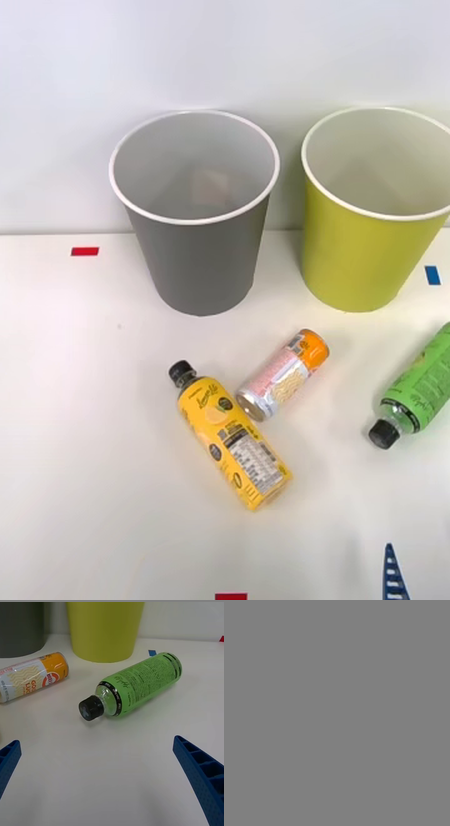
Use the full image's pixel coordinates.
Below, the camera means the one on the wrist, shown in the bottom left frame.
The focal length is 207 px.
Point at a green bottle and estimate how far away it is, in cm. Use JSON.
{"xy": [139, 684], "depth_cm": 30.8}
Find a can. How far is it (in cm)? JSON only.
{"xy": [28, 677], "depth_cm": 34.4}
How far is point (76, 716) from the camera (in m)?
0.33
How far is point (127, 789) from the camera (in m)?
0.23
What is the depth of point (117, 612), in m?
0.41
